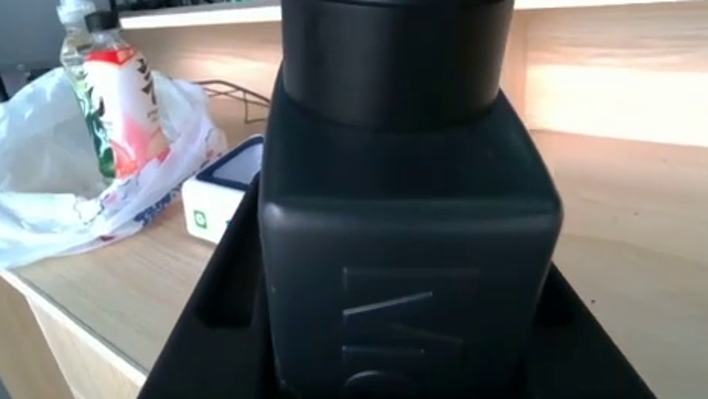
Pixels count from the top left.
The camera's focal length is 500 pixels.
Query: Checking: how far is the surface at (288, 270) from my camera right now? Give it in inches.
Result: 2.3 in from the camera.
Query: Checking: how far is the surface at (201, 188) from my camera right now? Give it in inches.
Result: 18.2 in from the camera.
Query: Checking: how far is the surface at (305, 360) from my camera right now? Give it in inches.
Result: 2.7 in from the camera.
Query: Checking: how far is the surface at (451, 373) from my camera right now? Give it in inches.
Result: 2.8 in from the camera.
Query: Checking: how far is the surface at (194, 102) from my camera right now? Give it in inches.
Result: 24.1 in from the camera.
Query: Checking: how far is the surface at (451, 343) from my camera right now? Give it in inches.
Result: 2.6 in from the camera.
